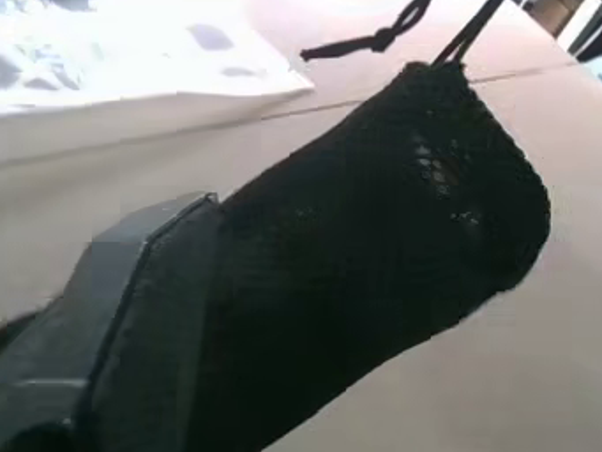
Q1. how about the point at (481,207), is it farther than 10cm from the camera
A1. Yes.

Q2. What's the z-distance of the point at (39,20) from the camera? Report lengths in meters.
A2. 0.320m.

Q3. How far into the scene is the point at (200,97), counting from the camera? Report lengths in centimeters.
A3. 35.9cm.

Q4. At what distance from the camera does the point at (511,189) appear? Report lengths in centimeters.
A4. 12.7cm.

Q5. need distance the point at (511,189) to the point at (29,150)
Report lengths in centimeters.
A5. 22.2cm.

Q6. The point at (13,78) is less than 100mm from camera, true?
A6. No.

